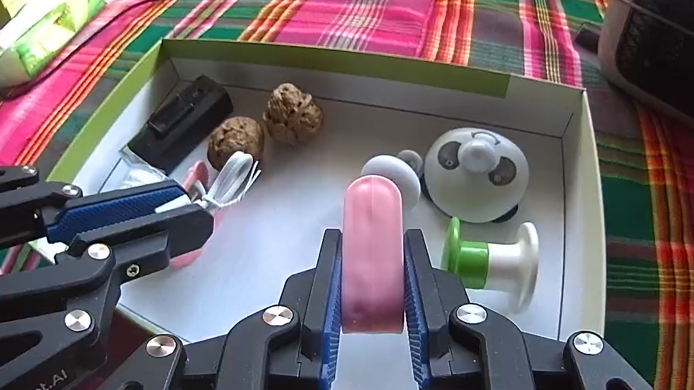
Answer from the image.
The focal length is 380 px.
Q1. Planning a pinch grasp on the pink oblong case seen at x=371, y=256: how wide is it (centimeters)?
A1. 1.7 cm

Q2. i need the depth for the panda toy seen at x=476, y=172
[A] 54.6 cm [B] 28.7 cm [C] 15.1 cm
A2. C

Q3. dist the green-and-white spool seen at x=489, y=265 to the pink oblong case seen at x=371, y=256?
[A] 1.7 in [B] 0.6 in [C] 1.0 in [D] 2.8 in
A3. A

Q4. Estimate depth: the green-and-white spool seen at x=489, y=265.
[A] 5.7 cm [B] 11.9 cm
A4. B

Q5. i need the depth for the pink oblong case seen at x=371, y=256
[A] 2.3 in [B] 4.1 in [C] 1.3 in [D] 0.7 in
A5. B

